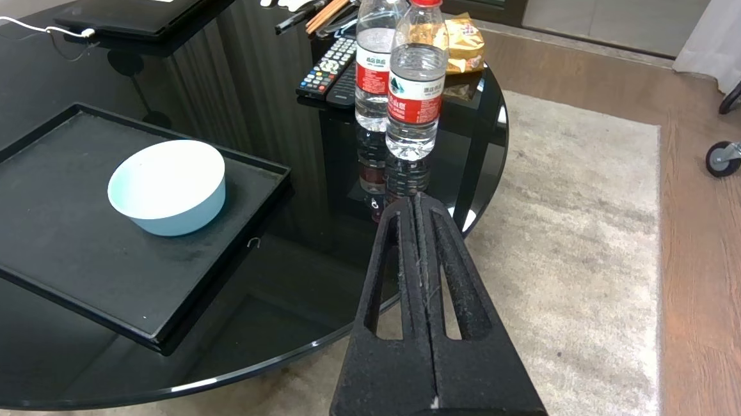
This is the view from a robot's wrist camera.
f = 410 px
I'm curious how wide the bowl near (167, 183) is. 12.2 cm
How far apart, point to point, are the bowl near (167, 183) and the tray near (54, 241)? 12.4 cm
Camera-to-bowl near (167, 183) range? 48.2 cm
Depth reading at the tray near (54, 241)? 42.5 cm
